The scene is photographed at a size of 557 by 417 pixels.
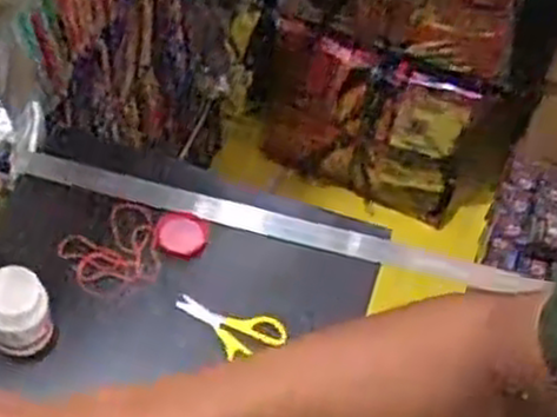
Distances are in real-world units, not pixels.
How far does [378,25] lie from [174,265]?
0.83m

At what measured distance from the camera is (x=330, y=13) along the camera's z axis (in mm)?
1630

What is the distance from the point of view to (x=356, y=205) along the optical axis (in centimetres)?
190.4

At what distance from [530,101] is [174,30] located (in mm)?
644

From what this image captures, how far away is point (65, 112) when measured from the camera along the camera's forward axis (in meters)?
1.06

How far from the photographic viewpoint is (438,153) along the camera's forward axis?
5.751ft

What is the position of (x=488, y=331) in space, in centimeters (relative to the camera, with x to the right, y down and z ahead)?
(10.4, 6.1, 44.8)

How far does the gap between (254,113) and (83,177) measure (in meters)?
0.90

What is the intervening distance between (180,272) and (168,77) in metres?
0.62

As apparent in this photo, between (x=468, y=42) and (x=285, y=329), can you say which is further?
(x=468, y=42)

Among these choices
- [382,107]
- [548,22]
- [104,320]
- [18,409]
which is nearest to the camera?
[18,409]

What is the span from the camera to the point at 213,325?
91.3cm

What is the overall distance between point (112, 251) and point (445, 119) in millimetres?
894

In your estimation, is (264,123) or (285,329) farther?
(264,123)

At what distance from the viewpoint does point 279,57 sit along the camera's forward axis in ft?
5.66

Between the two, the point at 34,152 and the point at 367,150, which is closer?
the point at 34,152

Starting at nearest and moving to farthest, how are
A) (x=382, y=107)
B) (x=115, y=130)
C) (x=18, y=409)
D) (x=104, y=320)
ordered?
1. (x=18, y=409)
2. (x=104, y=320)
3. (x=115, y=130)
4. (x=382, y=107)

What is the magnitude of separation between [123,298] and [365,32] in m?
0.89

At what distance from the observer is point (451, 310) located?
47.4cm

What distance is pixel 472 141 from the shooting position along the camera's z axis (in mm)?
1731

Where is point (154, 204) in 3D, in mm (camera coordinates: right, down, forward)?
(-135, -5, 982)

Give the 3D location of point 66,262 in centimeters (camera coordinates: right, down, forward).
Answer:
(-21.5, 5.4, 90.5)

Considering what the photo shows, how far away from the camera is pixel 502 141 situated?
1.73m
